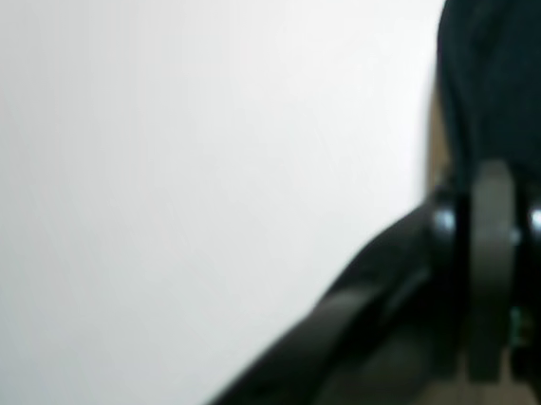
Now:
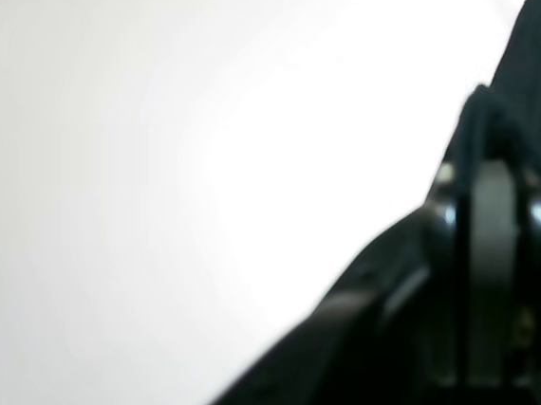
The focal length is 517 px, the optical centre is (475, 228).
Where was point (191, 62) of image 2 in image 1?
out of view
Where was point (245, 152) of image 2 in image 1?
out of view
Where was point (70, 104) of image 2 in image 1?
out of view
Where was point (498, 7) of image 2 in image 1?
out of view
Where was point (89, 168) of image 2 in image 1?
out of view
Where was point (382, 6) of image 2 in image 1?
out of view
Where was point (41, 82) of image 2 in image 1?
out of view
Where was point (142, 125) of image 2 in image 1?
out of view
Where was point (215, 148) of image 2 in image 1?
out of view
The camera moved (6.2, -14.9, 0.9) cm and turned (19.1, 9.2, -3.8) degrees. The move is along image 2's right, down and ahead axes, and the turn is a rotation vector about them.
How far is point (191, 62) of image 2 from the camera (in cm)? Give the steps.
Match in image 1: out of view, so can't triangulate
Depth by eye: about 24.7 cm
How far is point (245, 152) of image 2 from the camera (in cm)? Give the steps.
Match in image 1: out of view, so can't triangulate
Depth by eye: about 23.0 cm
